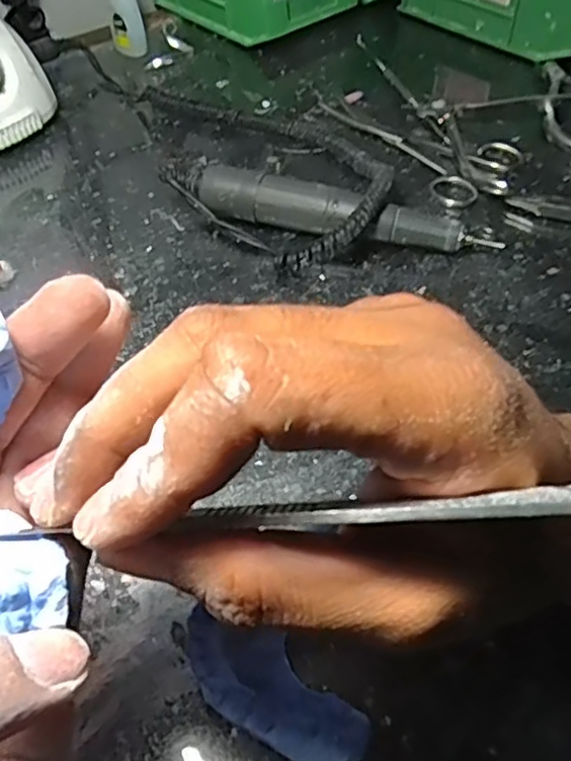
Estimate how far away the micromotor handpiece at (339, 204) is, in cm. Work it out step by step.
Endpoints: (196, 185), (503, 245)
Actual size ≈ 17.1 cm
Size in pixels = √((503 − 196)² + (245 − 185)²) = 313 px
Focal length ≈ 650 px
Depth = focal length × actual size / size in pixels = 650 × 17.1 / 313 = 35.5 cm
